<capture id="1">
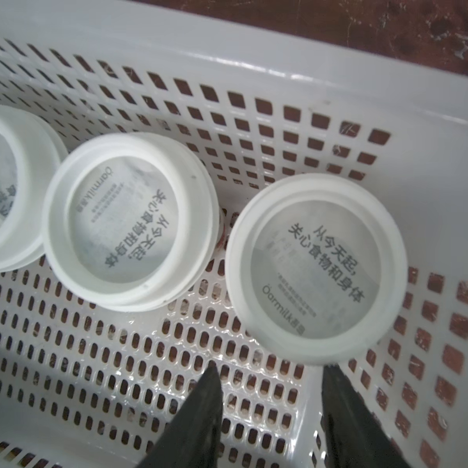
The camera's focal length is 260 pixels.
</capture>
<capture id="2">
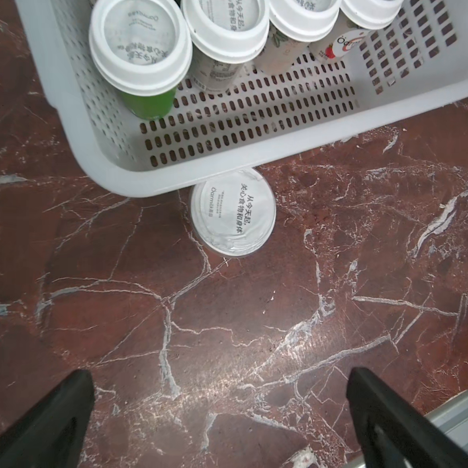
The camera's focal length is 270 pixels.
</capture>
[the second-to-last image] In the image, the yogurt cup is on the right.
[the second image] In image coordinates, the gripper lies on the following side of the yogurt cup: right.
